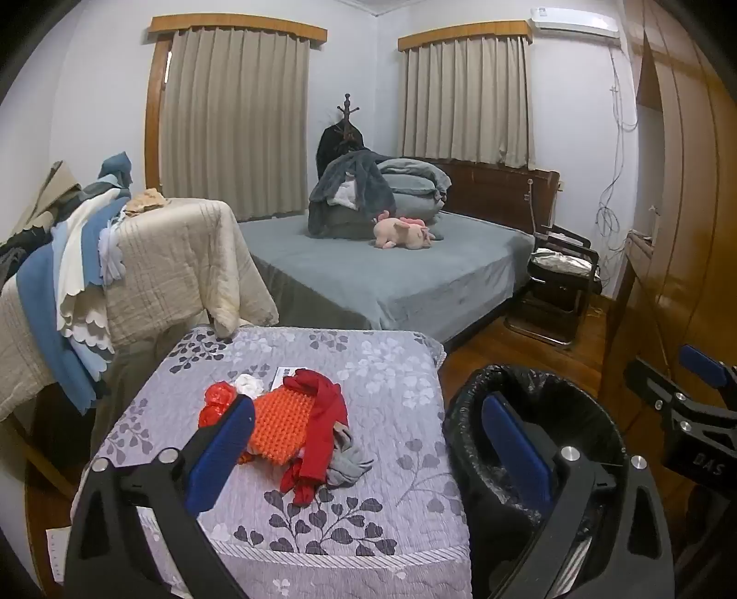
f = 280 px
**Figure out whether the surface at (285, 141) or the grey cloth scrap located at (350, 461) is nearer the camera. Use a full sentence.**
Of the grey cloth scrap located at (350, 461) and the surface at (285, 141), the shallower in depth is the grey cloth scrap located at (350, 461).

**Estimate depth: the red fabric strip located at (323, 424). No need to be exact. Use a full sentence.**
Measured from the camera, the red fabric strip located at (323, 424) is 33 centimeters away.

**Depth to the small white wad located at (249, 385), please. No need to be exact. Use a full sentence.**
The camera sees the small white wad located at (249, 385) at a depth of 43 centimeters.

**What is the true 3D distance from the orange knobbly mat located at (279, 422) to the grey floral quilted cover located at (383, 369)? No need to be exact. Use a full sentence.**
Taking depth into account, the orange knobbly mat located at (279, 422) and the grey floral quilted cover located at (383, 369) are 24 centimeters apart.

**is the grey floral quilted cover located at (383, 369) further away than 90 centimeters from cam
Yes or no?**
No.

**What depth would a depth sensor at the camera report for the beige quilt located at (175, 263)? No need to be exact. Use a full sentence.**
In this image, the depth of the beige quilt located at (175, 263) is roughly 53 centimeters.

**Say whether the orange knobbly mat located at (279, 422) is located less than 18 centimeters from the camera that shot this. Yes or no?**
No.

**distance camera the surface at (370, 214)
No need to be exact. Use a full sentence.**
Measured from the camera, the surface at (370, 214) is 148 centimeters away.

